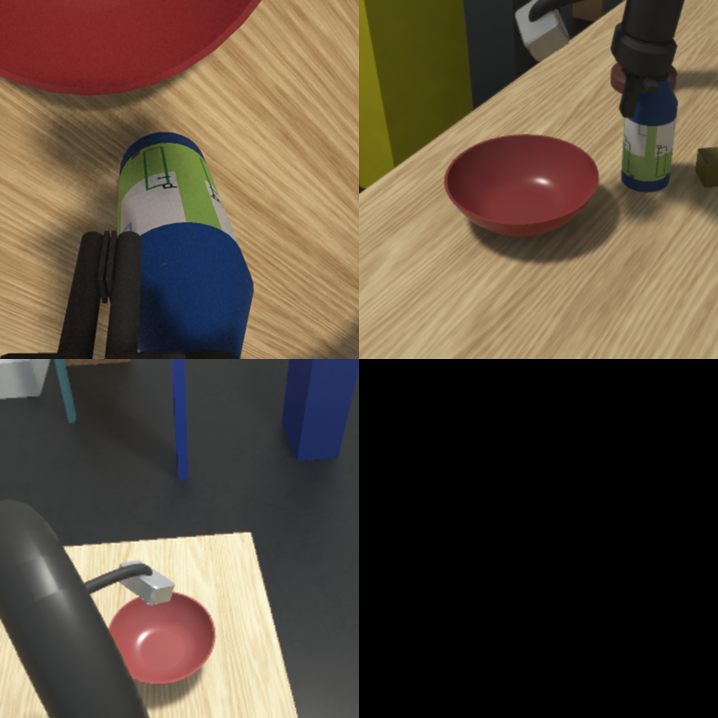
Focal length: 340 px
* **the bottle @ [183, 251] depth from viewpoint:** 12 cm
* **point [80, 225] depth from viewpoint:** 23 cm
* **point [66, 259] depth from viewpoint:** 24 cm
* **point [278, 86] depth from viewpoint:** 19 cm
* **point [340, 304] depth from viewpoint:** 31 cm
